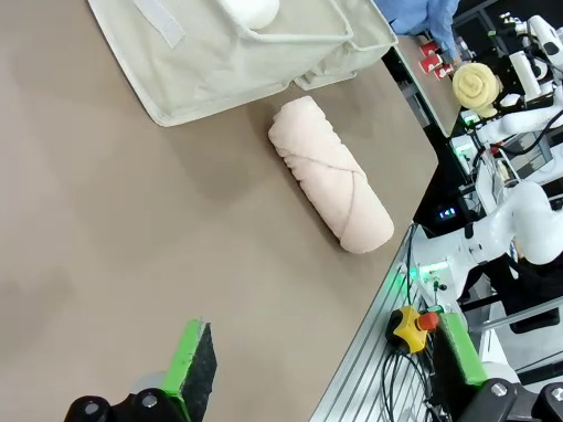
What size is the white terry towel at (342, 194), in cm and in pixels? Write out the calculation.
Physical span ~ 21.2 cm
Edges: (282, 106), (378, 247)
Apparent span = sqrt((378 - 282)**2 + (247 - 106)**2) = 171 px
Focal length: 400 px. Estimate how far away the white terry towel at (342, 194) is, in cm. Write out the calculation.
Depth = focal length * physical span / apparent span = 400 * 21.2 / 171 = 49.6 cm
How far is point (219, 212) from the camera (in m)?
0.392
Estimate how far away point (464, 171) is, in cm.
192.9
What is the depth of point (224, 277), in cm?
36.6
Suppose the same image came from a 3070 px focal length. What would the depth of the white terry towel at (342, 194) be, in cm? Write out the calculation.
Depth = focal length * physical span / apparent span = 3070 * 21.2 / 171 = 380.6 cm
